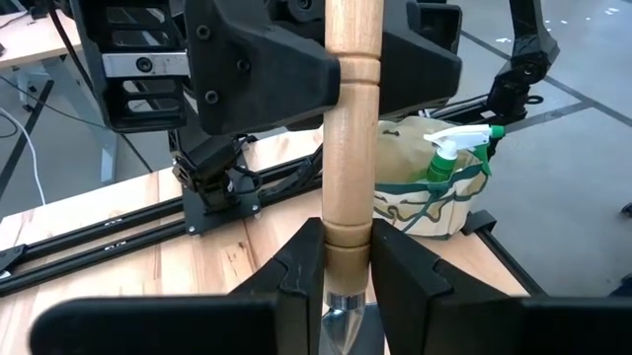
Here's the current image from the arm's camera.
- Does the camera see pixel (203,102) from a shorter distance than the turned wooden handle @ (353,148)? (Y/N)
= N
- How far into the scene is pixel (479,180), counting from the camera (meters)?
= 0.419
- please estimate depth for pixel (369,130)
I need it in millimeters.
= 95
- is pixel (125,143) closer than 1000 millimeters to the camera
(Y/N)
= N
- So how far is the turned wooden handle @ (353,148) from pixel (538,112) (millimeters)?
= 2435
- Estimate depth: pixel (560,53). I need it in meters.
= 2.544
